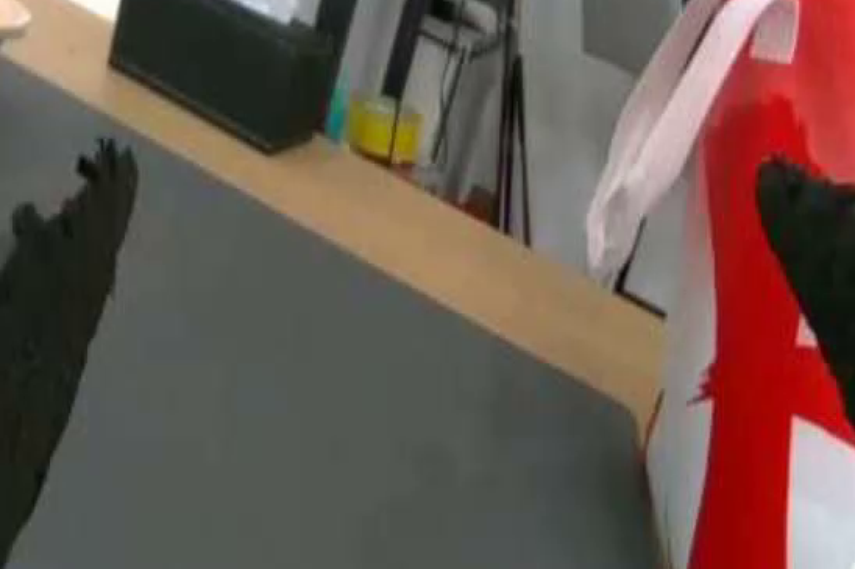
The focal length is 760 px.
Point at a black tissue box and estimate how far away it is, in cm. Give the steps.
Location: (248, 72)
Edge pixels: (119, 14), (327, 107)
Apparent size = √((327 − 119)² + (107 − 14)²) = 228 px
True size ≈ 23.6 cm
Depth = focal length × true size / apparent size = 760 × 23.6 / 228 = 78.7 cm
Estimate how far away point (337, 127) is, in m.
1.183
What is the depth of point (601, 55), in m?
2.062
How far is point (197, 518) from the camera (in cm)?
34.2
